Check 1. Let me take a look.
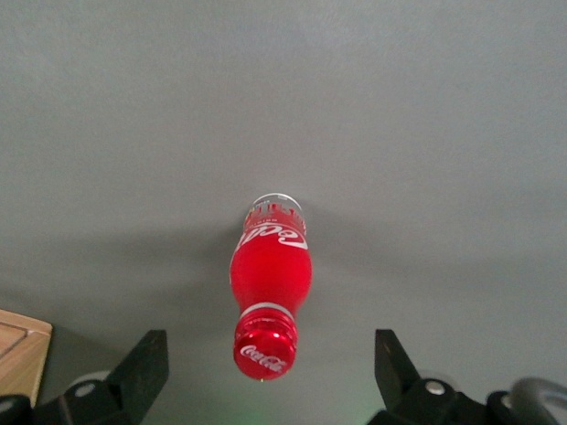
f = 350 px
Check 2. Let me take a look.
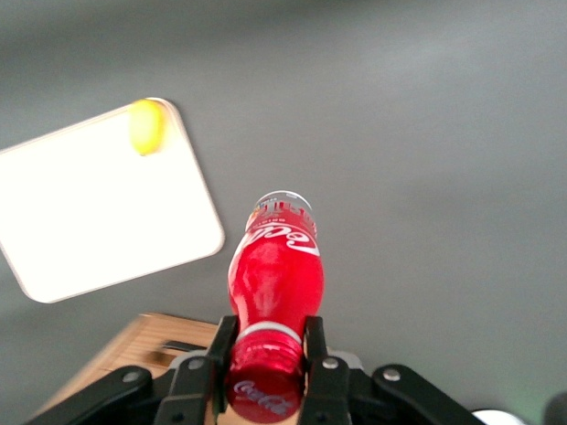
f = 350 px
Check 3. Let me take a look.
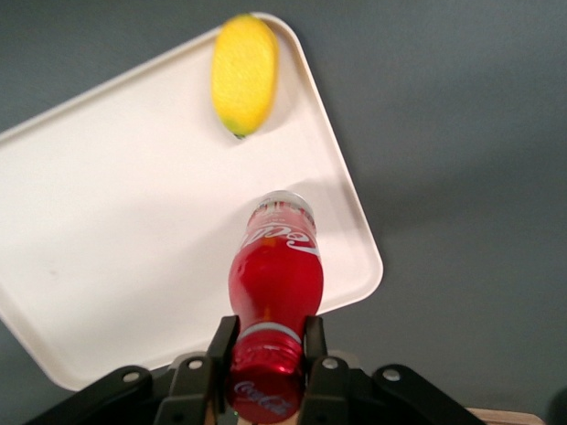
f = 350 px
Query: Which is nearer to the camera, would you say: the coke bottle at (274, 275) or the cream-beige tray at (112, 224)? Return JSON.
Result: {"estimate": "coke bottle"}
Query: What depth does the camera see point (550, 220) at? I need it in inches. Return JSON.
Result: {"estimate_in": 12.2}
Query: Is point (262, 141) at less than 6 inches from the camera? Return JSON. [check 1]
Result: {"estimate": false}
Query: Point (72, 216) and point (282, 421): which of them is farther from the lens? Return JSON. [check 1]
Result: {"estimate": "point (282, 421)"}
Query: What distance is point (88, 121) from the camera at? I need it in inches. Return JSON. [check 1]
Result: {"estimate_in": 11.6}
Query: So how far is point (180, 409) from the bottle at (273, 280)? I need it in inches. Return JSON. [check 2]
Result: {"estimate_in": 3.6}
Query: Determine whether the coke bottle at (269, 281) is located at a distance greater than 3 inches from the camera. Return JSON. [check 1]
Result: {"estimate": true}
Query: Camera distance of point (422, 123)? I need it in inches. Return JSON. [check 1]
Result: {"estimate_in": 11.8}
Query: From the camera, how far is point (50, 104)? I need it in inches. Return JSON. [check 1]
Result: {"estimate_in": 11.5}
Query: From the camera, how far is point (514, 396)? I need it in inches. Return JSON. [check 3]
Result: {"estimate_in": 14.8}
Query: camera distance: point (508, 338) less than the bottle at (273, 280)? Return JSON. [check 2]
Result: {"estimate": false}
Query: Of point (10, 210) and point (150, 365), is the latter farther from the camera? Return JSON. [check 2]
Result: {"estimate": false}
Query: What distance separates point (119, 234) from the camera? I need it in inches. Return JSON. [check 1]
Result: {"estimate_in": 12.8}
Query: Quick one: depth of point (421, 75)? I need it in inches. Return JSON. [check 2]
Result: {"estimate_in": 20.3}
